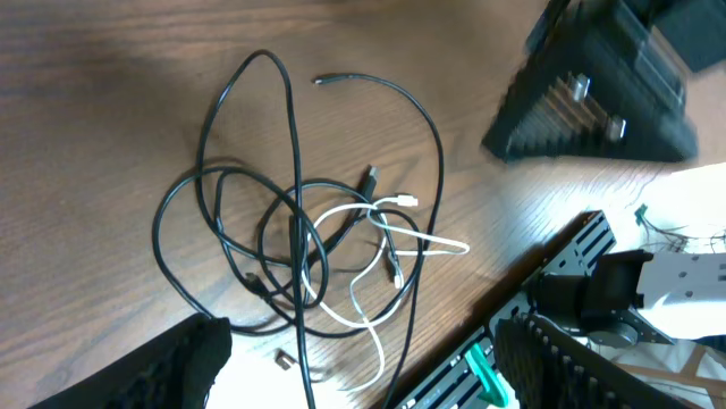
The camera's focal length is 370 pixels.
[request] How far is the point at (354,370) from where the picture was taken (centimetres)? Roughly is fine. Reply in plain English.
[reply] The z-distance from the camera to the point at (354,370) is 37 centimetres.
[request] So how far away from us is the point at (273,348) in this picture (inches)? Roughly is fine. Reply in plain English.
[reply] The point at (273,348) is at a depth of 13 inches.
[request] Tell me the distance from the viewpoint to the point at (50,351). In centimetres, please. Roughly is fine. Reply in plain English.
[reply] The point at (50,351) has a depth from the camera of 27 centimetres.
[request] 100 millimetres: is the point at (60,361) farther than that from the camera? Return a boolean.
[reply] True
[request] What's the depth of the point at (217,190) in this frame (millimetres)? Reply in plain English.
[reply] Along the camera's viewing axis, the point at (217,190) is 333 millimetres out.
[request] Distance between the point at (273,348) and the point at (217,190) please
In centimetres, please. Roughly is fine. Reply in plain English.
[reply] A straight line from the point at (273,348) to the point at (217,190) would be 15 centimetres long.
